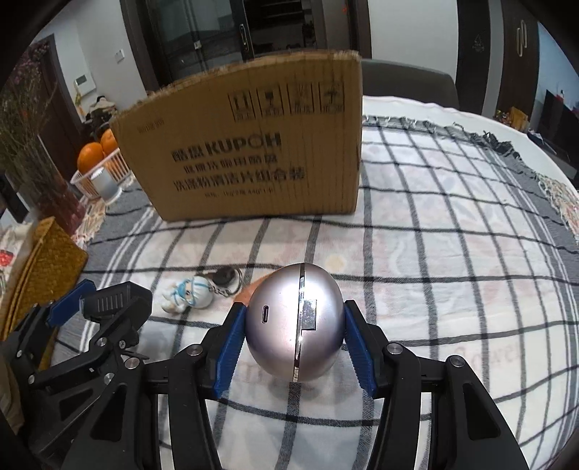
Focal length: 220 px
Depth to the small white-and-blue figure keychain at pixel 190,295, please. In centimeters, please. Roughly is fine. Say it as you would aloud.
sixteen centimetres
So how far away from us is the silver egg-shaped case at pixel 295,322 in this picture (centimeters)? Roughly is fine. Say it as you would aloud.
nine centimetres
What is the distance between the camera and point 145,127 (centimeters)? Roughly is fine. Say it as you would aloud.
fourteen centimetres
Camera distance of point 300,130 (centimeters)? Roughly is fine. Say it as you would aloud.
fifteen centimetres
